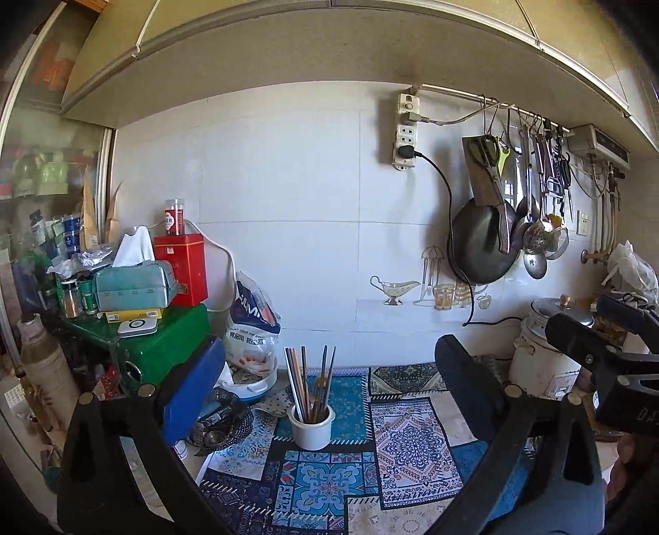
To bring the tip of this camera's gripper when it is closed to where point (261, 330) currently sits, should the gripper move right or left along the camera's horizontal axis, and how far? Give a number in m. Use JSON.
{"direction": "left", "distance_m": 0.165}

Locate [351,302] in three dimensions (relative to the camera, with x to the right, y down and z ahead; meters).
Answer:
(0.057, 0.098, 0.662)

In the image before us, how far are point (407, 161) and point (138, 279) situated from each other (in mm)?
692

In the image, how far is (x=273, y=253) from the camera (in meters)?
0.648

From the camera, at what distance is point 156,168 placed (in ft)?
2.023

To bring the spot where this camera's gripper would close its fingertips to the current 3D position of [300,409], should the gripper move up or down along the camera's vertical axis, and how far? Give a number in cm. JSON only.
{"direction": "down", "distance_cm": 27.6}

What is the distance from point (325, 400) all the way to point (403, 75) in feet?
2.577

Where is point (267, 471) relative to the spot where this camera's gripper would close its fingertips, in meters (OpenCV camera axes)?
(-0.127, 0.383, 0.242)

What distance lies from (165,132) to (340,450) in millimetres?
998

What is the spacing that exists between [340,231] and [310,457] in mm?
538

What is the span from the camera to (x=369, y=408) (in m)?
0.589

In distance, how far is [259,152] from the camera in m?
0.598

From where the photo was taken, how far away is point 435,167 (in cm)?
55.4

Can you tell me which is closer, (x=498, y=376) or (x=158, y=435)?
(x=158, y=435)

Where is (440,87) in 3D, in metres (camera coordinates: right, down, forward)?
(0.282, -0.456, 0.484)

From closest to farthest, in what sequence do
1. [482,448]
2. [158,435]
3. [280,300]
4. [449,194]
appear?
[158,435] → [482,448] → [449,194] → [280,300]

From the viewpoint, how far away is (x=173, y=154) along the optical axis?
0.606 meters

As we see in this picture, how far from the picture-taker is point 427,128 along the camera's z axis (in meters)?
0.555

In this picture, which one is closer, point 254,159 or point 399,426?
point 399,426

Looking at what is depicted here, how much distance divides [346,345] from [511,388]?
0.647 metres

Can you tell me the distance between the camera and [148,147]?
60.4cm

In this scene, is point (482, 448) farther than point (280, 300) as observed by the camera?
No

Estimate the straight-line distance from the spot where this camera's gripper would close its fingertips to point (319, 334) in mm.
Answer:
577

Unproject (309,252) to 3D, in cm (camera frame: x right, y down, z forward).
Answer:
(-5.2, -3.2, 64.3)

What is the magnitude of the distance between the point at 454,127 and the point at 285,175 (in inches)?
18.64

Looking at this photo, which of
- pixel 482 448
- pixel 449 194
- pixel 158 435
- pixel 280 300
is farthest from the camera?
pixel 280 300

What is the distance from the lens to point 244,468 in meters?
0.373
